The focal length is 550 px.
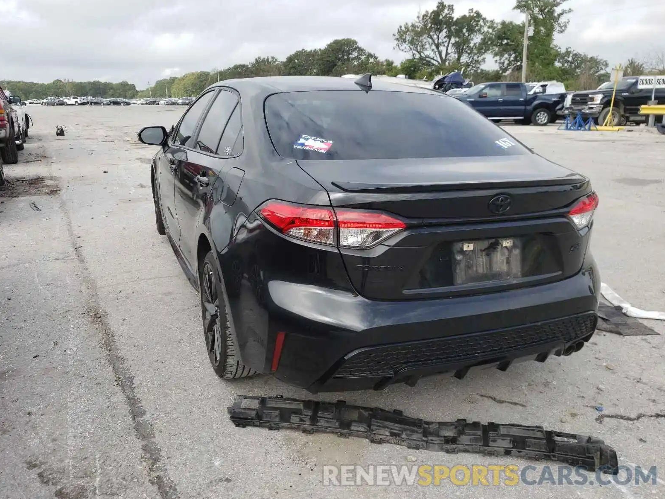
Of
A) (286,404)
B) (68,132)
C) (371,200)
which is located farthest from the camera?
(68,132)

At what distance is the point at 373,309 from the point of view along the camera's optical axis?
226 centimetres

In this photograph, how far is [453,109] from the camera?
3.42 metres

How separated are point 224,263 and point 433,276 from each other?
1016 mm

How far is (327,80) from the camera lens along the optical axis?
11.6 ft

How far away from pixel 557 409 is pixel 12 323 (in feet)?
11.8

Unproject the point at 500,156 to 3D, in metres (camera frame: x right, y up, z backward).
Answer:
(0.88, 0.49, -2.89)

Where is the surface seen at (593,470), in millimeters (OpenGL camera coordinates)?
(1138, -963, -2409)

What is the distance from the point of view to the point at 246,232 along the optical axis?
8.23 feet

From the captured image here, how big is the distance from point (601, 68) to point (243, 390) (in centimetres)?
8050

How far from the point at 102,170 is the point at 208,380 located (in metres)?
8.84

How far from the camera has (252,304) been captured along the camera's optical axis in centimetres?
248

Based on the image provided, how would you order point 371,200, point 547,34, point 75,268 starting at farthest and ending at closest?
1. point 547,34
2. point 75,268
3. point 371,200

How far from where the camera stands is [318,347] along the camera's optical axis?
7.54 feet

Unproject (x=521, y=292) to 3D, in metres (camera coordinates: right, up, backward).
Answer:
(0.84, -0.19, -2.47)

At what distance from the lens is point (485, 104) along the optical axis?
2337 centimetres

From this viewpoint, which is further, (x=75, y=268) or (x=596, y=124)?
(x=596, y=124)

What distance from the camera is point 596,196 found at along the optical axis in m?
2.80

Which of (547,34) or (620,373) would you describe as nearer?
(620,373)

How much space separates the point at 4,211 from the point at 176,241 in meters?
4.46

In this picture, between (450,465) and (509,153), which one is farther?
(509,153)

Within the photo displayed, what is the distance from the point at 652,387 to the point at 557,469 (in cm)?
102

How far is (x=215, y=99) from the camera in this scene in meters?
3.88
